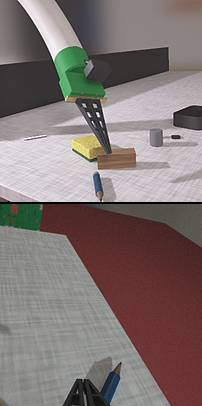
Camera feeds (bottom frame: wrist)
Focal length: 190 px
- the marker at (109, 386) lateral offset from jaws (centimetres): 2.9 right
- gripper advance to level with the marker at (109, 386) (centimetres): 4.5
